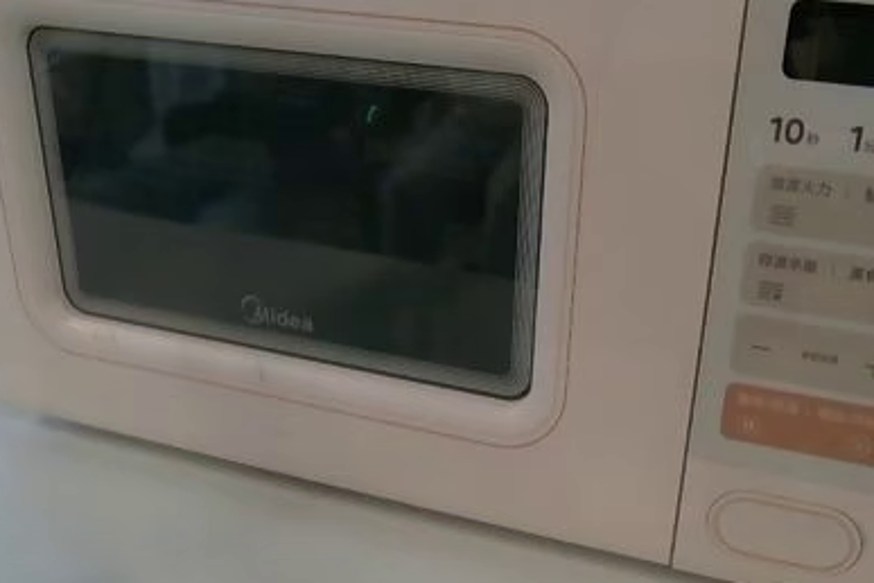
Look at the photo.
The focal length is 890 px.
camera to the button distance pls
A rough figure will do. 33 centimeters
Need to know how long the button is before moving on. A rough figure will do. 6 centimeters
